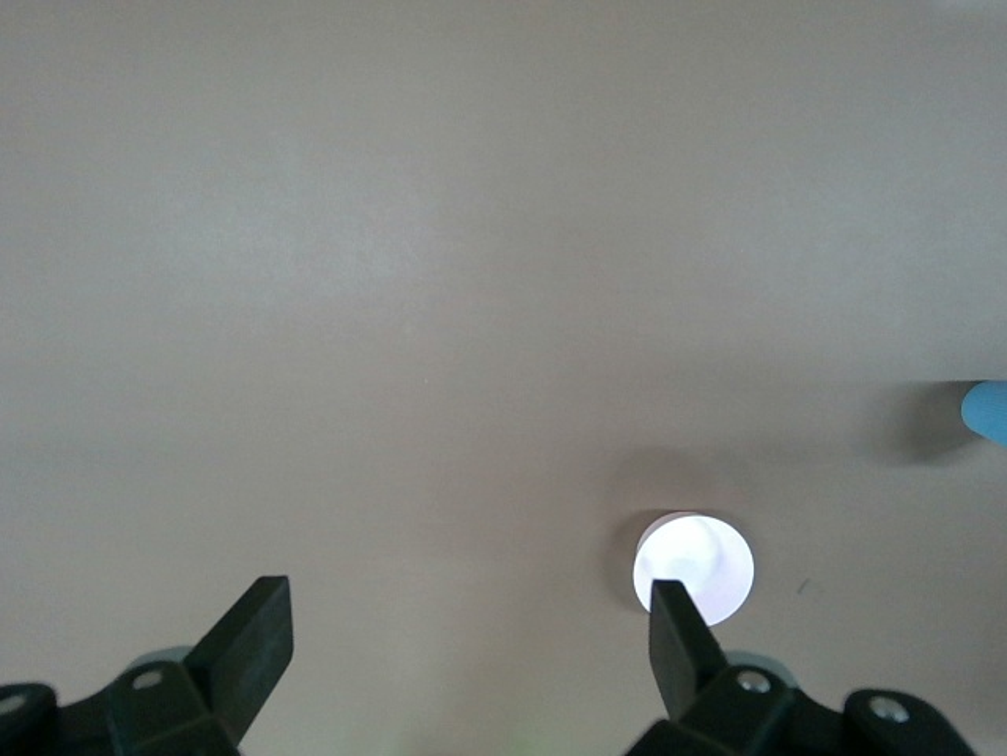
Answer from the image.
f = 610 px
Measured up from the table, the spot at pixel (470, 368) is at 0mm.
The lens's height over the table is 612mm.
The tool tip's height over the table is 460mm.
